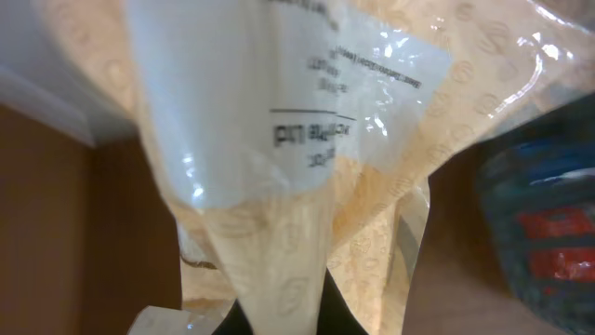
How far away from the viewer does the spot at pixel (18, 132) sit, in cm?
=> Roughly 44.9 centimetres from the viewpoint.
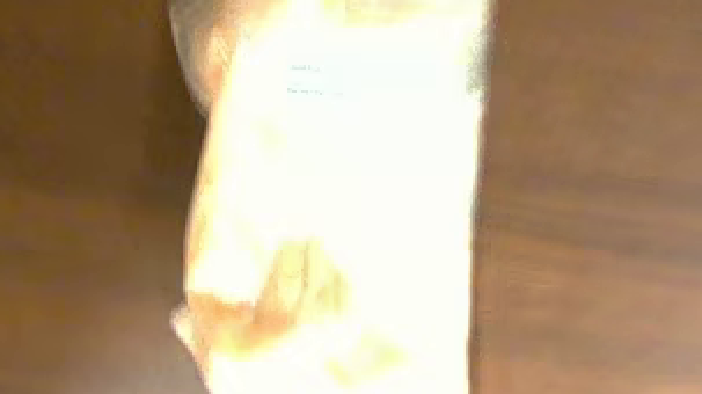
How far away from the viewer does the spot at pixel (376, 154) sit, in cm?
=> Roughly 32.0 centimetres from the viewpoint.
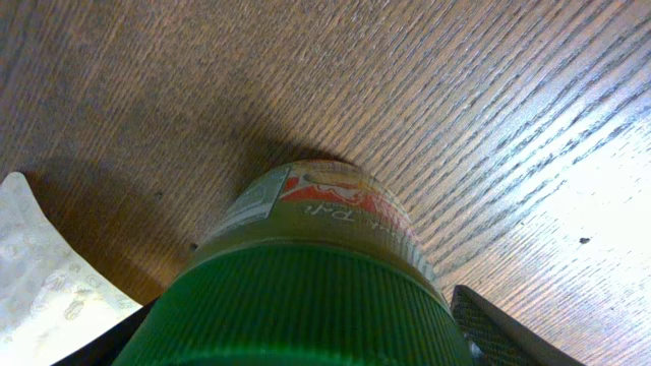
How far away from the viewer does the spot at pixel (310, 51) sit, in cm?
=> Roughly 10.4 centimetres from the viewpoint.
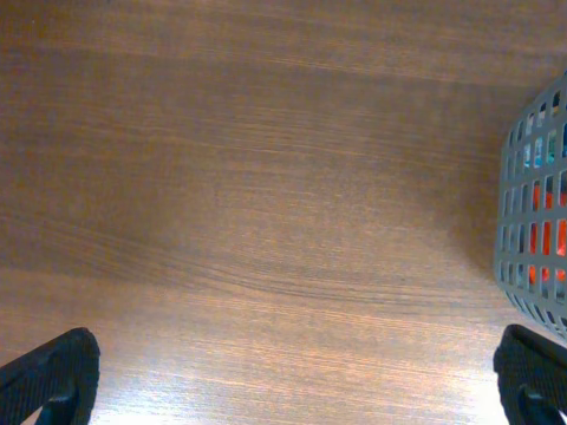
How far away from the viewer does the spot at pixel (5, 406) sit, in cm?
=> Roughly 6.5 centimetres from the viewpoint.
